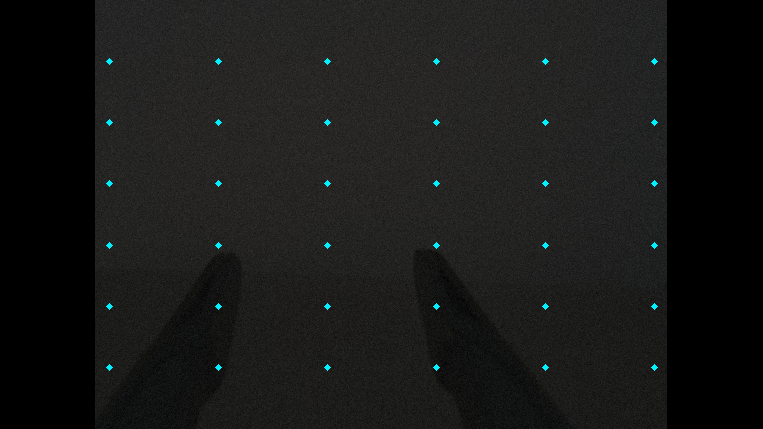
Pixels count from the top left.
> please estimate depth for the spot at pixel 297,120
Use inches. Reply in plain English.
I'd say 22.1 inches.
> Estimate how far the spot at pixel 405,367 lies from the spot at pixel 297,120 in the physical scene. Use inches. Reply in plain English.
It comes to 13.7 inches.
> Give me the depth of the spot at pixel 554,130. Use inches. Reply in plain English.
24.9 inches or so.
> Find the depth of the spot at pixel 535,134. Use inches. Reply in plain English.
Its depth is about 24.9 inches.
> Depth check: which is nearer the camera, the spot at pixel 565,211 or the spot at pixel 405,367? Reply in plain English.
The spot at pixel 405,367.
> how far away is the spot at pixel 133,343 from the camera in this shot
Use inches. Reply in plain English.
13.1 inches or so.
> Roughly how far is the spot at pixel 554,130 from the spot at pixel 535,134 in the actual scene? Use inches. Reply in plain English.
Approximately 1.1 inches.
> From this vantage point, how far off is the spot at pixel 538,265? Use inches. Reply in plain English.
About 28.9 inches.
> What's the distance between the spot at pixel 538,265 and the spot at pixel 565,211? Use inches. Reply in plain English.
Approximately 3.9 inches.
